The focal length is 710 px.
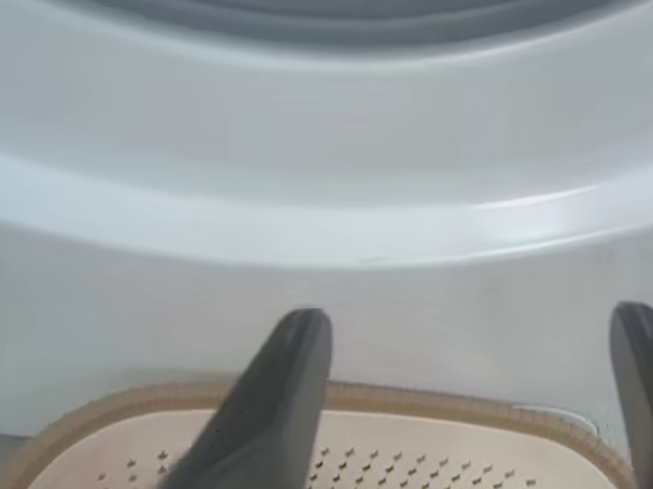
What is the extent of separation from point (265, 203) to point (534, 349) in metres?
0.129

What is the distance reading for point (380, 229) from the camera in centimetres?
25.5

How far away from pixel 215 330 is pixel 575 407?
178 millimetres

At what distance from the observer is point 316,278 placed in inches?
10.30

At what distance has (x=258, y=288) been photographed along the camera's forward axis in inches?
10.65

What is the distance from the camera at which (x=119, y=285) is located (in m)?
0.274

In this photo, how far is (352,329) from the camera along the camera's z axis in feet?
0.932

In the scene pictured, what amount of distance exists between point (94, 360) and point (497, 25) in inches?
8.66

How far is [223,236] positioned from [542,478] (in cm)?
20.0

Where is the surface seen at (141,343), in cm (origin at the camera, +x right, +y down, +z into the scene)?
(-7.3, 4.1, 30.6)

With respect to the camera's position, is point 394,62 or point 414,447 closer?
point 394,62

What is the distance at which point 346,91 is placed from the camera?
0.723ft

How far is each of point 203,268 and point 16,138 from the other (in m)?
0.071

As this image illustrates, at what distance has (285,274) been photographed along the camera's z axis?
0.860 ft

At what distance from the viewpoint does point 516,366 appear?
1.002 ft

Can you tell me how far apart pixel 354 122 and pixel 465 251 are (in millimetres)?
61

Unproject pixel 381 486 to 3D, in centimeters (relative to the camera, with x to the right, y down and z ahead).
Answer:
(2.9, 12.8, 36.6)

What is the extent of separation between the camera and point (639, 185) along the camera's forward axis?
0.742 ft

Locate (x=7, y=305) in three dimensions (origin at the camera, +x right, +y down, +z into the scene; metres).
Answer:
(-0.116, 0.024, 0.289)

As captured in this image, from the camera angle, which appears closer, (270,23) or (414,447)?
(270,23)
